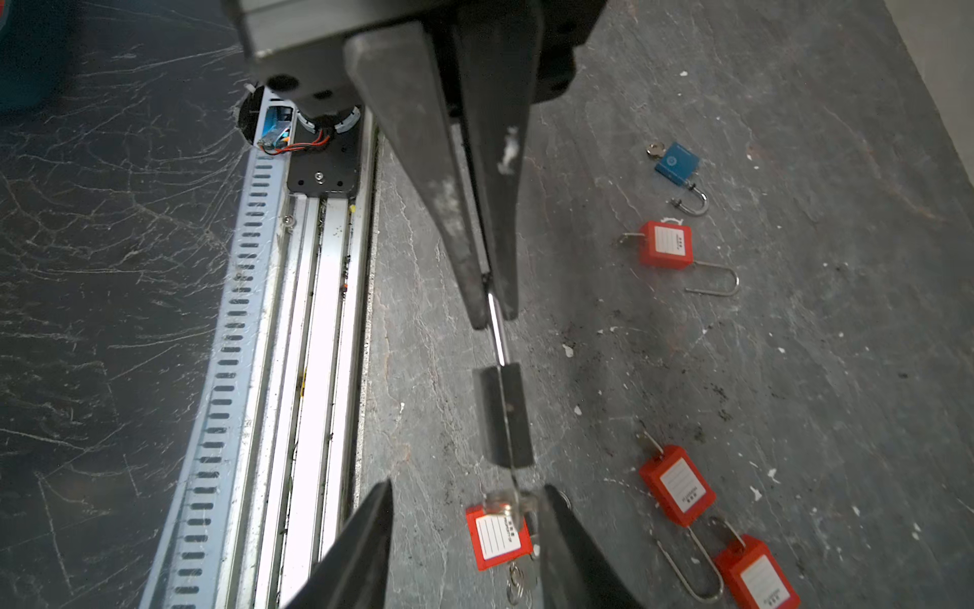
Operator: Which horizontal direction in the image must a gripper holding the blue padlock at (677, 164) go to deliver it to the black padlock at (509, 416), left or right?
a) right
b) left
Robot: b) left
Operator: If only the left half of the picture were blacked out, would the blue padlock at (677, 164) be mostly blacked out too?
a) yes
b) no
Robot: b) no
